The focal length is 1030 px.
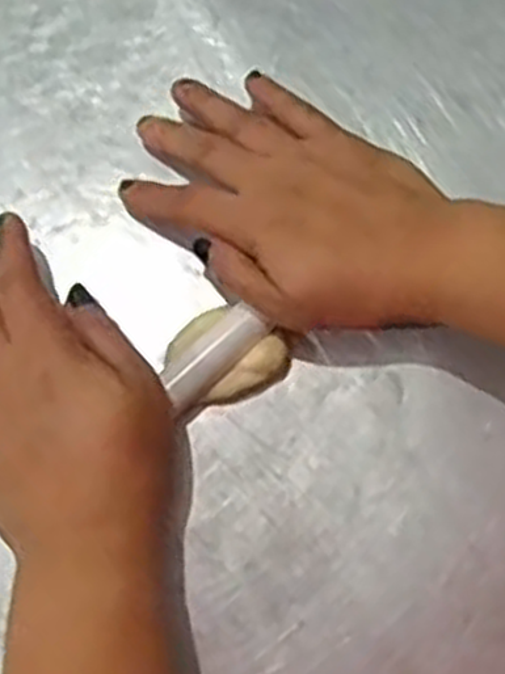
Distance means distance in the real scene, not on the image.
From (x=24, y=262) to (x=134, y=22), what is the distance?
0.153 m

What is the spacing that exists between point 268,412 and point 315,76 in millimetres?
172

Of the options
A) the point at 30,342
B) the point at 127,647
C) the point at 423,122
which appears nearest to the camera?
the point at 127,647

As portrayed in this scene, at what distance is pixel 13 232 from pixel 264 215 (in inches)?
4.43

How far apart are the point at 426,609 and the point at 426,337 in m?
0.118

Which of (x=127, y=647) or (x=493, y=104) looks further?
(x=493, y=104)

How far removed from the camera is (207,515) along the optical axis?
0.464 m

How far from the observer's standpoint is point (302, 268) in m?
0.435

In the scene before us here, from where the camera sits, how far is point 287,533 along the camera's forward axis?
46.1cm

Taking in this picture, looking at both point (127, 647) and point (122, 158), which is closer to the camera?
point (127, 647)

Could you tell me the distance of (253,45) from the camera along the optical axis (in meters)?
0.518

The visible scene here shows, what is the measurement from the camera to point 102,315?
18.21 inches

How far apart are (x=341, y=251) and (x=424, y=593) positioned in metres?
0.152

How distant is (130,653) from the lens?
0.384 m

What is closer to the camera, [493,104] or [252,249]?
[252,249]

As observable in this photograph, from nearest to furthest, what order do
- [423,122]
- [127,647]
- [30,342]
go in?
1. [127,647]
2. [30,342]
3. [423,122]

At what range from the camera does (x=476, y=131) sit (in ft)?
1.656

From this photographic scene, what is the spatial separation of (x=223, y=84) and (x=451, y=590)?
265mm

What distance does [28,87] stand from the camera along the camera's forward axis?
1.708ft

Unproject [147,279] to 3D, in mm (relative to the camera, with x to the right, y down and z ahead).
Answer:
(-50, -28, 496)

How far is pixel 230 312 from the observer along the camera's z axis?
475mm

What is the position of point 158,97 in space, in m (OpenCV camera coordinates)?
(-0.048, -0.122, 0.520)

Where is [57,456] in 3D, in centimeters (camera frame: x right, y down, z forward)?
(-7.5, 4.6, 41.3)
